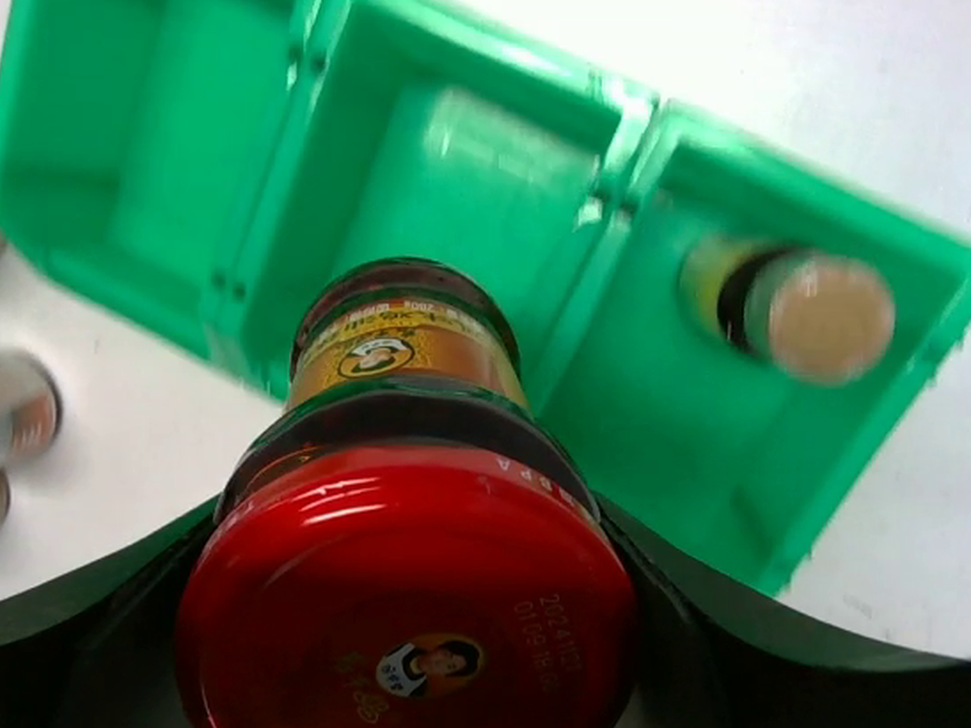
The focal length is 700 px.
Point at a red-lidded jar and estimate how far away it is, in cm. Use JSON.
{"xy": [407, 617], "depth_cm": 8.8}
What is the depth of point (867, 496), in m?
0.316
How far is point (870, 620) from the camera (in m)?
0.330
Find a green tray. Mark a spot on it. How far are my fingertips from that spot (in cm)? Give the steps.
Where the fingertips would meet: pixel (416, 505), depth ≈ 14.9 cm
Green tray: pixel (396, 142), depth ≈ 31.8 cm
Forward = object depth - fingertip depth = 31.8 - 14.9 = 16.9 cm
Right of the fingertips ≈ -1.6 cm
Down from the fingertips ≈ -14.7 cm
Distance = √(forward² + right² + down²) = √(16.9² + (-1.6)² + (-14.7)²) = 22.5 cm
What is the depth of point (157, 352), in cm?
37.8
